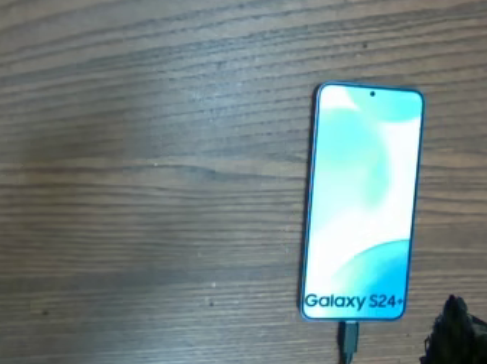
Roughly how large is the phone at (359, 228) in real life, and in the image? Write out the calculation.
Real size ≈ 15.6 cm
Edges: (352, 319), (371, 86)
Size in pixels = √((371 − 352)² + (319 − 86)²) = 234 px
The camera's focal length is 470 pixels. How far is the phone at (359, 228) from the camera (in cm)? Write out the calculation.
Distance from the camera = focal length × real size / size in pixels = 470 × 15.6 / 234 = 31.3 cm
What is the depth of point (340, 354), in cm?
32.6
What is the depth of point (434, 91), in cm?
32.2
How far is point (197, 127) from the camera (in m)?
0.299
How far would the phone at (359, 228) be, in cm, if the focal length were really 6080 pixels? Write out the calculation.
Distance from the camera = focal length × real size / size in pixels = 6080 × 15.6 / 234 = 405.3 cm
